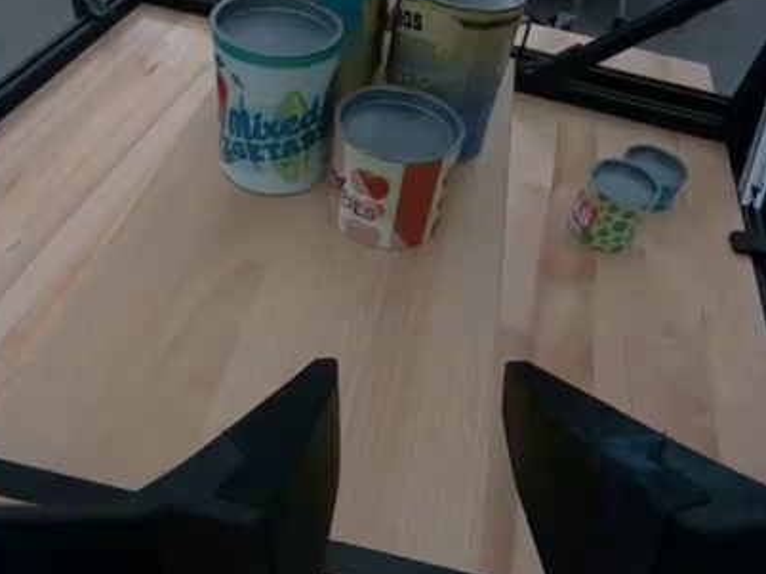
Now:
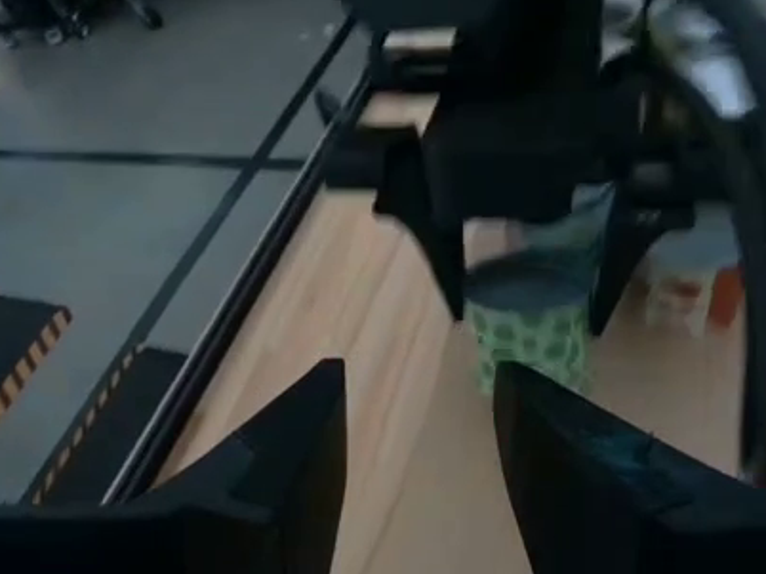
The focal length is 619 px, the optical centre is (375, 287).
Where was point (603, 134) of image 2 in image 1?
moved
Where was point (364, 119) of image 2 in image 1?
[124, 25]
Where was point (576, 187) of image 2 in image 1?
moved
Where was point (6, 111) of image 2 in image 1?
out of view
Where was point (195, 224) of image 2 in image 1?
out of view
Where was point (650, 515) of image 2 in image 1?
on the gripper
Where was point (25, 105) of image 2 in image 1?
out of view
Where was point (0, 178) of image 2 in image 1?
out of view
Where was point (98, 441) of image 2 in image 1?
out of view
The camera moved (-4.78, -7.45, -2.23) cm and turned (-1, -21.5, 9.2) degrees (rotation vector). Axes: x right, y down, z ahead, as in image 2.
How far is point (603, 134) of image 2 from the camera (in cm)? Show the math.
Match in image 1: it moved, so can't triangulate
Depth by eye ≈ 18.6 cm
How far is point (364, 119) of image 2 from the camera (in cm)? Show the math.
Match in image 1: (124, 25)
Lens distortion: small
Corrected for the turn = (124, 25) rotated by (1, 21.5, -9.2) degrees = (332, 57)
Shift in y = 57 - 119 = -62 px
Pixels from centre = 57 - 287 = -230 px
Depth = (focal length * move down - pixels from centre * move ahead) / shift = (619 * (-7.45) - (-230) * (-2.23)) / (-62) = (-4611.55 - 512.9) / (-62) = -5124.45 / (-62) = 82.7 cm
